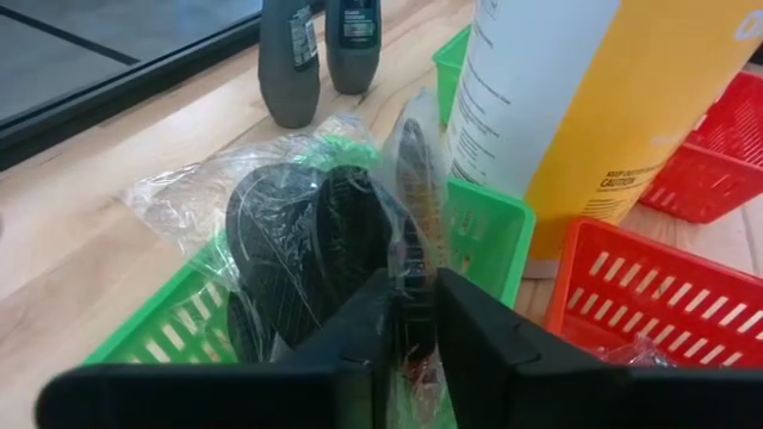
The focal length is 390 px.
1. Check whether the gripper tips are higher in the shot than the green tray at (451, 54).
nope
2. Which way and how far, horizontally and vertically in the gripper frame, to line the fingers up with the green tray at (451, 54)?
right 4.1 cm, up 7.3 cm
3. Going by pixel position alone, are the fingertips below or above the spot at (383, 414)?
above
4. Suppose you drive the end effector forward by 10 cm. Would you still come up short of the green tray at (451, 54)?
yep
